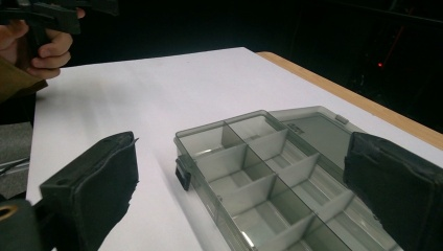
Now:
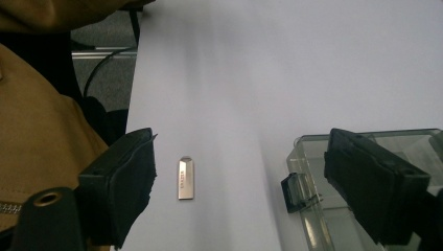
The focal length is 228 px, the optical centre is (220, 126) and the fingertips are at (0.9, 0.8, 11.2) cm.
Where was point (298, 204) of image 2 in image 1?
[185, 175]
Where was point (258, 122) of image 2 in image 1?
[152, 144]
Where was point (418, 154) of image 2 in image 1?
[265, 132]
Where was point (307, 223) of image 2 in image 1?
[198, 189]
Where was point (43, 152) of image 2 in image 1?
out of view
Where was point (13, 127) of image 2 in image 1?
out of view
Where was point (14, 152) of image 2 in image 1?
out of view
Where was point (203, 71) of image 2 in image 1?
[100, 123]
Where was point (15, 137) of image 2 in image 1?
out of view
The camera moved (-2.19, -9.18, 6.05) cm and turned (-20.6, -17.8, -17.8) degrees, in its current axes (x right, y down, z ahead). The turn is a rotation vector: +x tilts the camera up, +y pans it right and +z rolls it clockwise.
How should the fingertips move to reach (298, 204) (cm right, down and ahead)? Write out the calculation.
Same point in image 1: (185, 175)
Lens distortion: small
Without the rotation = (185, 175) rotated by (20.6, 17.8, 17.8) degrees = (256, 91)
Parallax in y = 91 - 204 = -113 px
Pixels from centre = 91 - 126 = -35 px
Depth = (focal length × move down - pixels from centre × move ahead) / parallax = (228 × (-9.18) - (-35) × 6.05) / (-113) = (-2093.04 - (-211.75)) / (-113) = -1881.29 / (-113) = 16.6 cm
Right of the camera = (x - centre x) × depth / focal length = (298 - 220) × 16.6 / 228 = 5.7 cm
Down from the camera = (y - centre y) × depth / focal length = (204 - 126) × 16.6 / 228 = 5.7 cm
From the fingertips = (right, down, depth) - fingertips = (5.7, 5.7, 16.6) - (0.9, 0.8, 11.2) = (4.8, 4.9, 5.4) cm
Is that point where the fingertips would close? no
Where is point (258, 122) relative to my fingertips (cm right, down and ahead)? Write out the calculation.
Same point in image 1: (152, 144)
Lens distortion: small
Without the rotation = (152, 144) rotated by (20.6, 17.8, 17.8) degrees = (234, 51)
Parallax in y = 51 - 122 = -71 px
Pixels from centre = 51 - 126 = -75 px
Depth = (focal length × move down - pixels from centre × move ahead) / parallax = (228 × (-9.18) - (-75) × 6.05) / (-71) = (-2093.04 - (-453.75)) / (-71) = -1639.29 / (-71) = 23.1 cm
Right of the camera = (x - centre x) × depth / focal length = (258 - 220) × 23.1 / 228 = 3.9 cm
Down from the camera = (y - centre y) × depth / focal length = (122 - 126) × 23.1 / 228 = -0.4 cm
From the fingertips = (right, down, depth) - fingertips = (3.9, -0.4, 23.1) - (0.9, 0.8, 11.2) = (3.0, -1.2, 11.9) cm
Is that point where the fingertips would close? no
